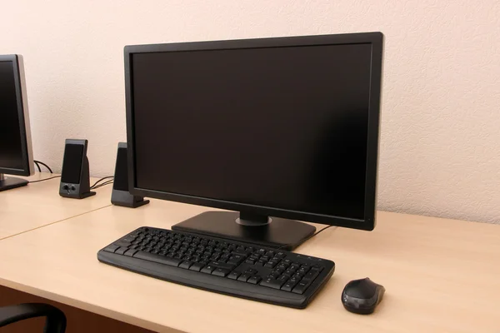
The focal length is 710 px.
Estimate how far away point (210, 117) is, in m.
1.458
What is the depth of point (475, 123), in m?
1.510
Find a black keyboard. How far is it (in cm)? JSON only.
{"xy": [221, 265], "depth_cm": 126.8}
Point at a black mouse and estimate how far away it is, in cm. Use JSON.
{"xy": [362, 295], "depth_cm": 114.2}
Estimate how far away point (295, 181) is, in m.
1.388
